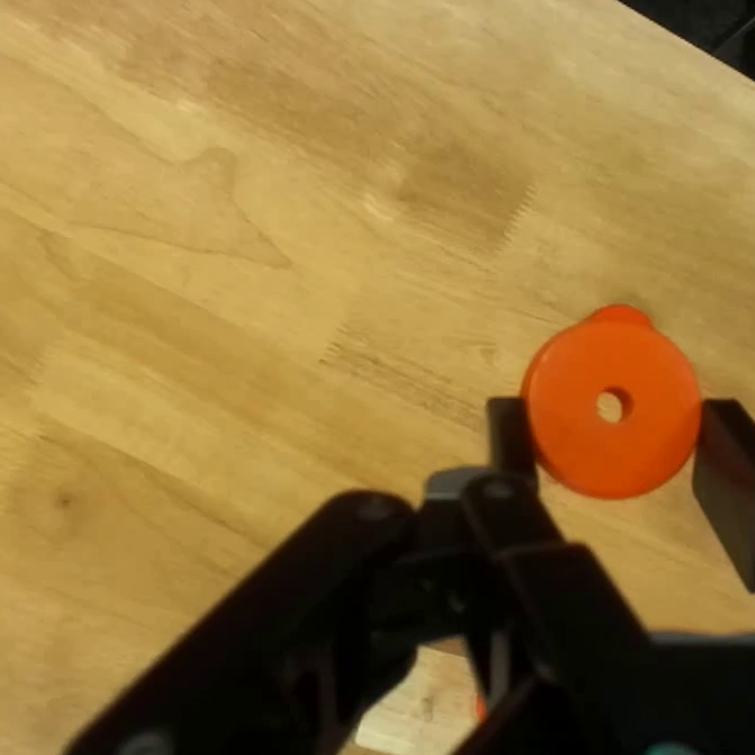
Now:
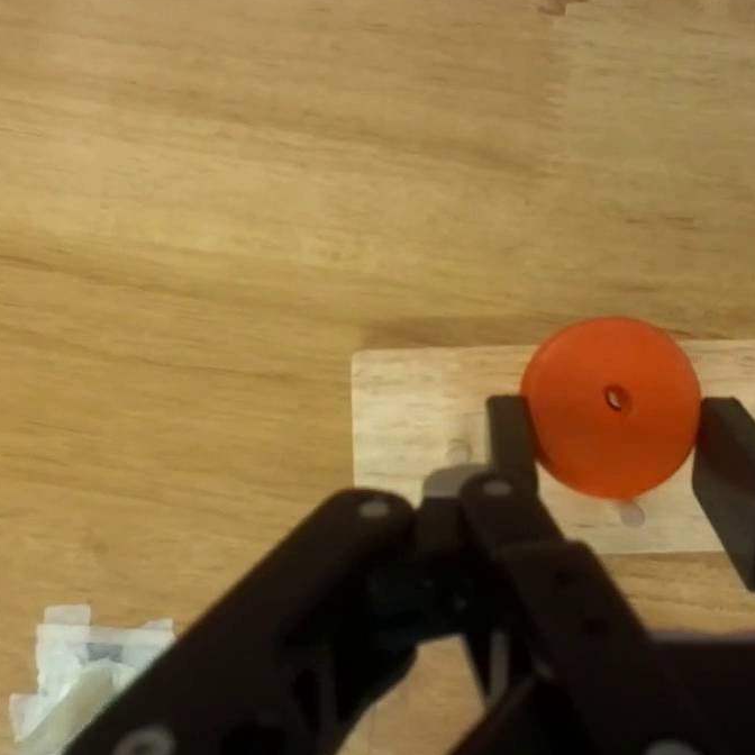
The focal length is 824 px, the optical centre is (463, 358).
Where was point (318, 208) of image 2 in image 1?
hidden
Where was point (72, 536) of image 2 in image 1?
hidden
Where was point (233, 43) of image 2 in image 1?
[377, 440]
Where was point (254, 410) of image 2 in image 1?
hidden
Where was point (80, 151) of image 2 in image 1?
[273, 471]
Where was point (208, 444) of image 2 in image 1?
hidden
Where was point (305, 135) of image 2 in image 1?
hidden
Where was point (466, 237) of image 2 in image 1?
hidden
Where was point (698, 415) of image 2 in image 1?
on the gripper
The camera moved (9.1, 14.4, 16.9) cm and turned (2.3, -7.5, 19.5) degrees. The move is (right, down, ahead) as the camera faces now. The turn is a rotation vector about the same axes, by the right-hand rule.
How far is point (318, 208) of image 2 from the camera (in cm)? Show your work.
Same point in image 1: hidden, so can't triangulate
Estimated depth ≈ 22.4 cm
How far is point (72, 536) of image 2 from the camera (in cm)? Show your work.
Same point in image 1: hidden, so can't triangulate
Estimated depth ≈ 22.3 cm
